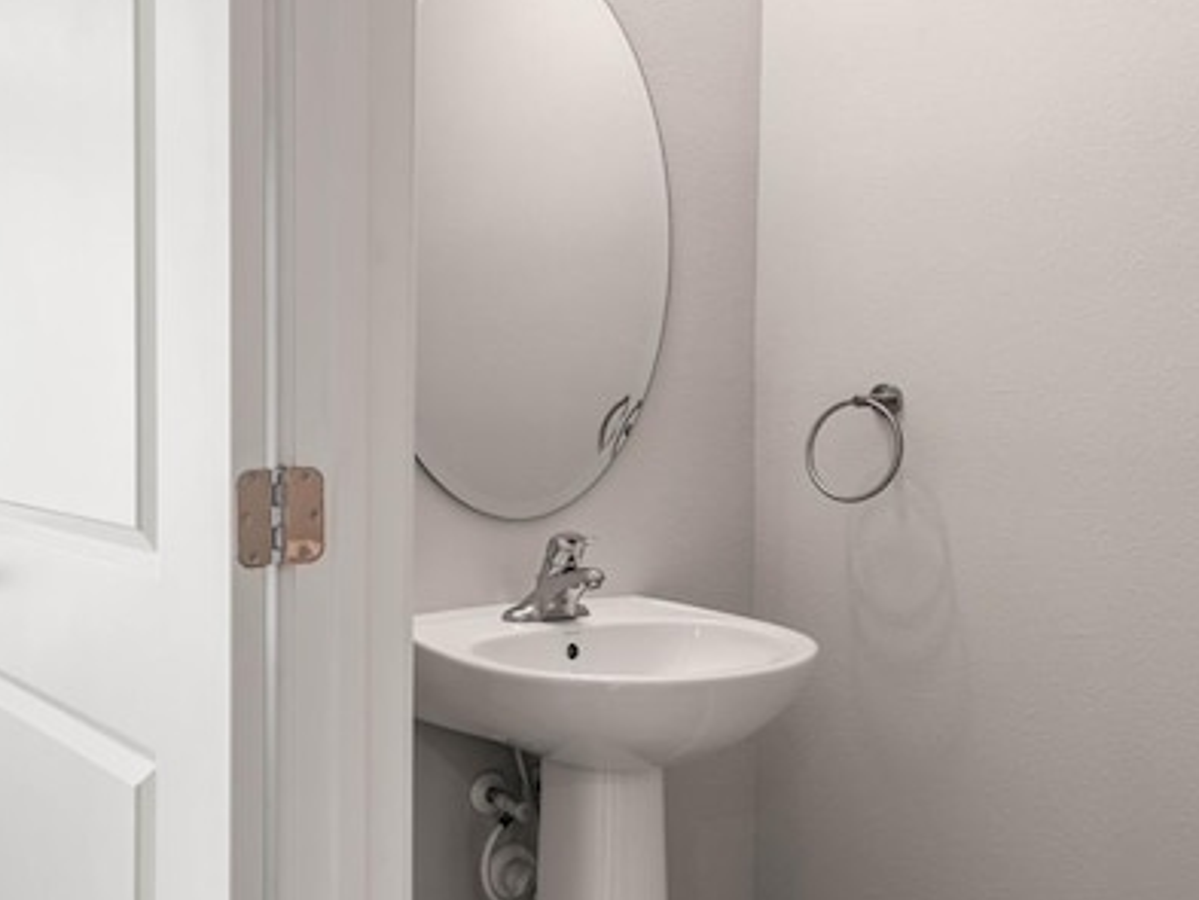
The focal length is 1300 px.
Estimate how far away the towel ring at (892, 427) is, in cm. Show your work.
Edges: (853, 393), (853, 505)
Physical span ≈ 17.0 cm
Span in the image = 505 - 393 = 112 px
Depth = focal length * physical span / span in the image = 1300 * 17.0 / 112 = 197.3 cm
